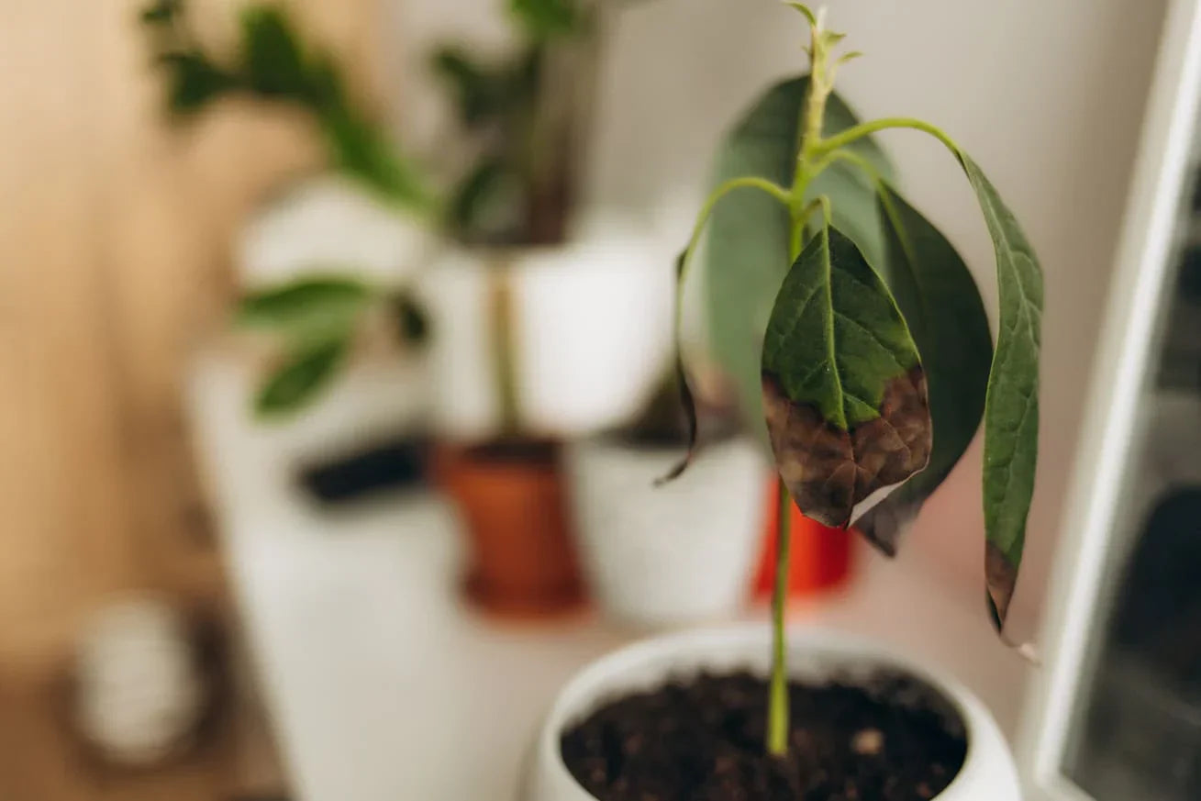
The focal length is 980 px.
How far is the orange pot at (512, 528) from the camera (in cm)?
71.4
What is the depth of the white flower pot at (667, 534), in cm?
62.5
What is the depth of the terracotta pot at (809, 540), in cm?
69.4
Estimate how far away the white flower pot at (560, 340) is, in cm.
74.2
